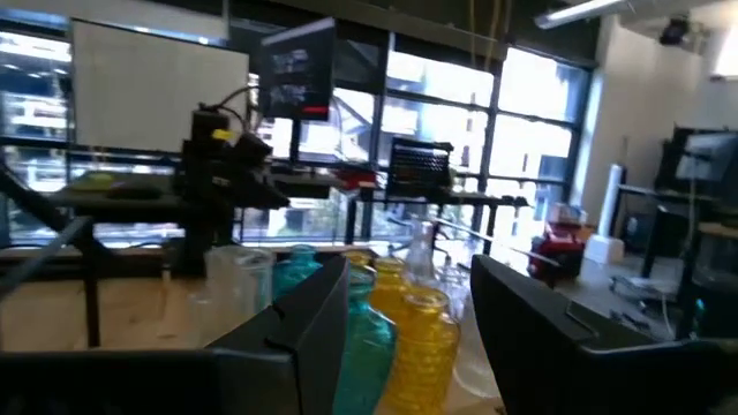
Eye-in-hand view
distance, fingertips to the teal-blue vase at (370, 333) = 183 mm
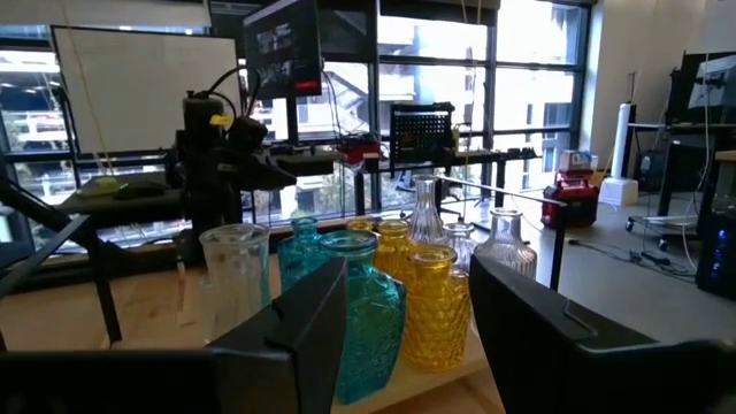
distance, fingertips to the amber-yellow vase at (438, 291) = 205 mm
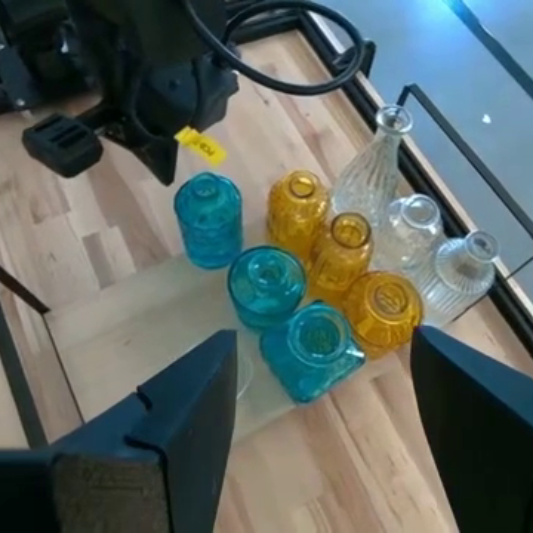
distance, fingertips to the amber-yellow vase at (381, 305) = 305 mm
